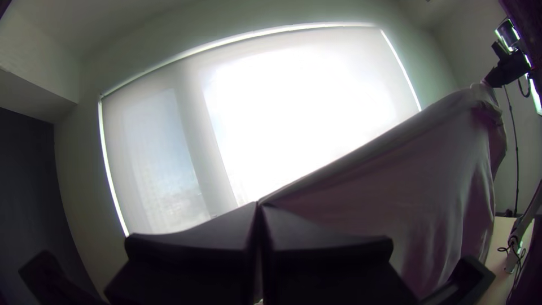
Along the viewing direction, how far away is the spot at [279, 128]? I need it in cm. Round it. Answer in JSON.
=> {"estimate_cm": 86}
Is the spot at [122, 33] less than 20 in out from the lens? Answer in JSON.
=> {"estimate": false}
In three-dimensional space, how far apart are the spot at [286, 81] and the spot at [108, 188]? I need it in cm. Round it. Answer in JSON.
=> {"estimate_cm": 110}
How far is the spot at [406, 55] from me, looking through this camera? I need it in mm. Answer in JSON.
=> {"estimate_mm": 834}
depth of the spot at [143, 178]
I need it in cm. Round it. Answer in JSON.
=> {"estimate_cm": 87}
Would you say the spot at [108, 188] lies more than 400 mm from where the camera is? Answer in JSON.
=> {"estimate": true}
